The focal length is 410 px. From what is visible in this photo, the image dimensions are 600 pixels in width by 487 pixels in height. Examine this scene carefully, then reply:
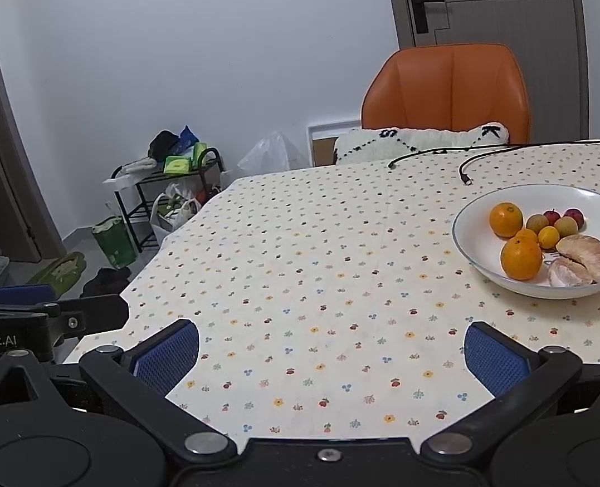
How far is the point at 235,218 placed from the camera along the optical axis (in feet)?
2.109

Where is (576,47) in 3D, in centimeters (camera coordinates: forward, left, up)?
(140.9, -123.2, 87.7)

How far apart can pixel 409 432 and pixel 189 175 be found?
6.340ft

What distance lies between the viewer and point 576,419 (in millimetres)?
54

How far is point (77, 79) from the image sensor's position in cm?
214.0

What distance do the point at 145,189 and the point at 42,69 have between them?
1138 mm

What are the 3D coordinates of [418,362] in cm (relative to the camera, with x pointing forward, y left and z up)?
(31.3, -9.3, -9.6)

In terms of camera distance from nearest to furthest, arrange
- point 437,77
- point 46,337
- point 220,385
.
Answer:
point 46,337, point 220,385, point 437,77

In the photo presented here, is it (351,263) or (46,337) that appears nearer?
(46,337)

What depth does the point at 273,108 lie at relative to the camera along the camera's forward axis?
196.6 cm

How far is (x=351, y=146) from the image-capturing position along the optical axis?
1089mm

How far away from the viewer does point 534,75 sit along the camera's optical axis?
60.79 inches

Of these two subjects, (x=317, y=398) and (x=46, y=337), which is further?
(x=317, y=398)

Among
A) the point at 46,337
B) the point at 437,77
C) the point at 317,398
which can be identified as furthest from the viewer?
the point at 437,77

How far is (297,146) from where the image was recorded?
1998 mm

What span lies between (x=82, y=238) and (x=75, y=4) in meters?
1.625

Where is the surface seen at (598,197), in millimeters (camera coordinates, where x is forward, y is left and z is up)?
(380, -334, 49)

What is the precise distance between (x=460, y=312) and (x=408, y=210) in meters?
0.218

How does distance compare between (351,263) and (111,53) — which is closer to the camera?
(351,263)

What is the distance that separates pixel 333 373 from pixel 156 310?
0.239 metres

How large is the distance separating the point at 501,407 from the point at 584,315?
0.312 meters

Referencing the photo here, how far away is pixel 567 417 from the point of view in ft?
0.183

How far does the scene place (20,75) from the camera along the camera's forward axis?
2186mm
